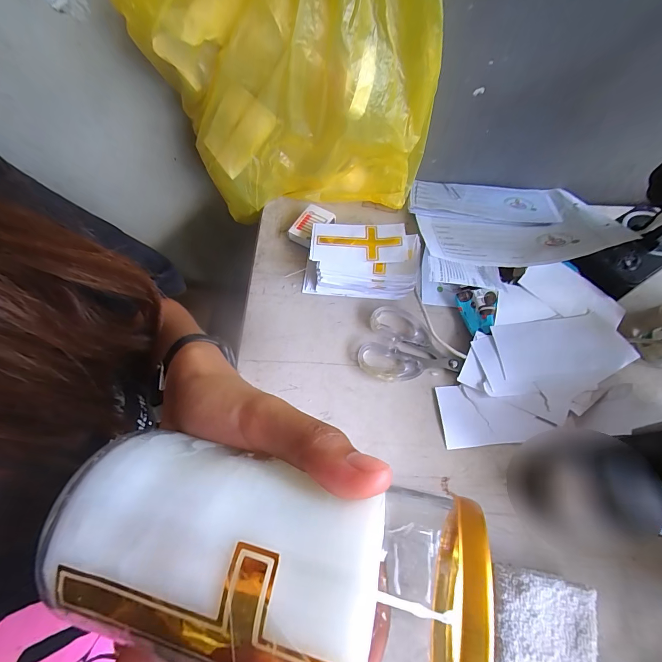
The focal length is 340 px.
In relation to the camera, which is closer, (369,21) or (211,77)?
(369,21)

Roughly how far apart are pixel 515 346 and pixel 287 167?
1.069 feet

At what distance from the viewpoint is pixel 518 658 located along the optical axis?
25.2 centimetres

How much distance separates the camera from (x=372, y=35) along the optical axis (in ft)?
0.998

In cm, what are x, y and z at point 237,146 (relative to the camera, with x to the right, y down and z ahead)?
(-10.7, -21.2, 39.4)

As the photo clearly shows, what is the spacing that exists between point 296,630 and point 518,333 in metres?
0.347

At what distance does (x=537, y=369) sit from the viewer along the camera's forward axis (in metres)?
0.344

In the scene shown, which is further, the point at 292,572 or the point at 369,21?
the point at 369,21

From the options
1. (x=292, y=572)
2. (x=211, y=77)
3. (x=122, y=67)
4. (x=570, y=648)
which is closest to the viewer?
(x=292, y=572)

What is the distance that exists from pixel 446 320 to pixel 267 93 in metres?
0.300

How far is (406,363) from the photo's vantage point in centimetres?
35.6

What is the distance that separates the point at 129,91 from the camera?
1.472ft

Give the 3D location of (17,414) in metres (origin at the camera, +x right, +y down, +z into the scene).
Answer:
(-0.139, 0.037, 0.152)

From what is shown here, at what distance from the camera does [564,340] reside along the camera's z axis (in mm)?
355

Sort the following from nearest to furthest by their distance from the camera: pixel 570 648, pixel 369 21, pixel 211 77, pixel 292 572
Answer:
1. pixel 292 572
2. pixel 570 648
3. pixel 369 21
4. pixel 211 77

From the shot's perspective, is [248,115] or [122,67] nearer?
[248,115]

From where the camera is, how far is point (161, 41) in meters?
0.328

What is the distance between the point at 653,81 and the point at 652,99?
2.1cm

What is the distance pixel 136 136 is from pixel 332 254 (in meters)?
0.377

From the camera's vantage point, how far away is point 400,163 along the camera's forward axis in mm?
407

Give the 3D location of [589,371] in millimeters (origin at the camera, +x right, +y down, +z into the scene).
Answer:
(256, 40, 341)

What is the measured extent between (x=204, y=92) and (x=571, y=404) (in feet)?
1.614

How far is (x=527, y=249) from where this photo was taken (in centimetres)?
39.8
